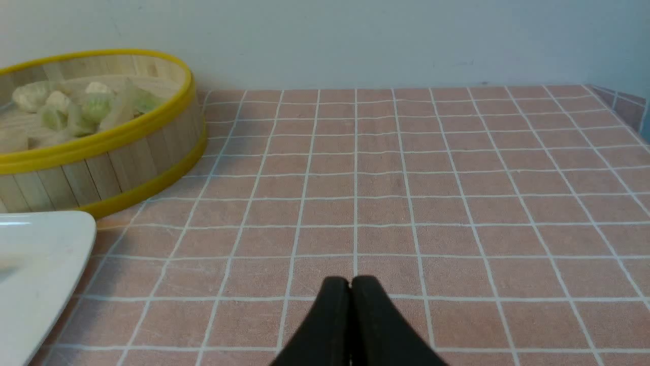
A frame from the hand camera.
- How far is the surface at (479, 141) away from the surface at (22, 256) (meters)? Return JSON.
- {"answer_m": 0.419}
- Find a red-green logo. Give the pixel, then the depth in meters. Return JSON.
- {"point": null, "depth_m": null}
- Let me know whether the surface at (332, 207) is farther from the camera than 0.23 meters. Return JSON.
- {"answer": true}
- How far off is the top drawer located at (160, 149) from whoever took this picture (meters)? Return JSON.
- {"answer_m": null}
